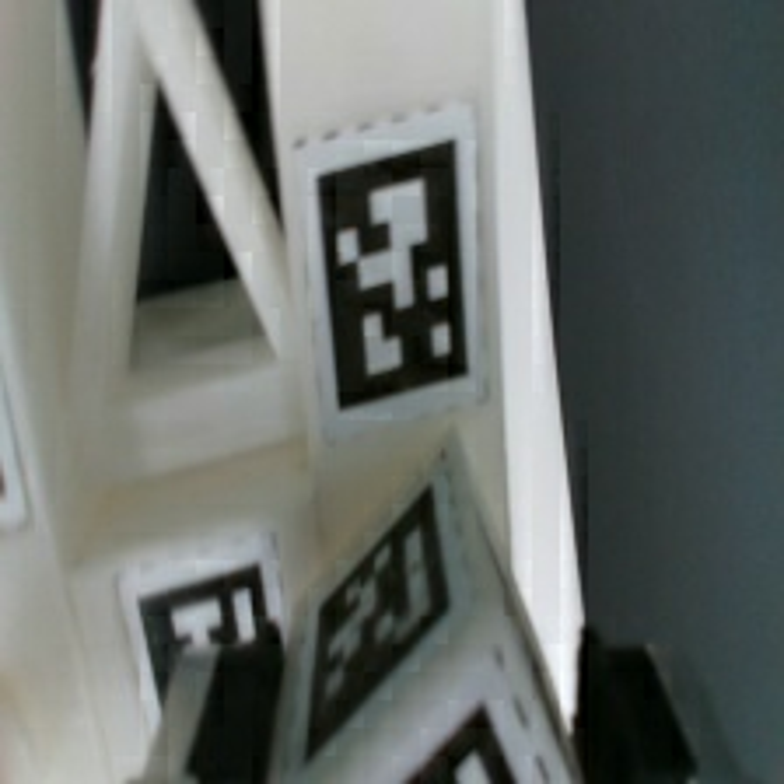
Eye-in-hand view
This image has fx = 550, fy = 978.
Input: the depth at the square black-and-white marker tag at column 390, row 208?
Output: 0.080 meters
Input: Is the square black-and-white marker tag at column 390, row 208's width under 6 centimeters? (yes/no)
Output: yes
